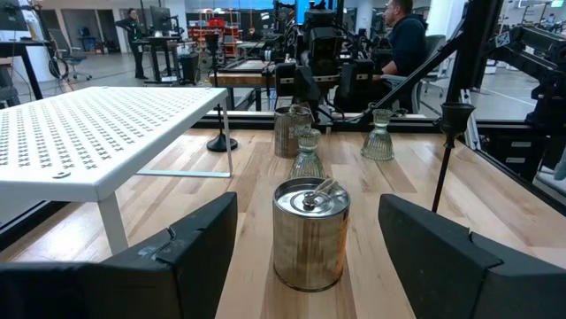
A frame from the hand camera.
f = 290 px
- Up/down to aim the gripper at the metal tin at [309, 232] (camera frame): down
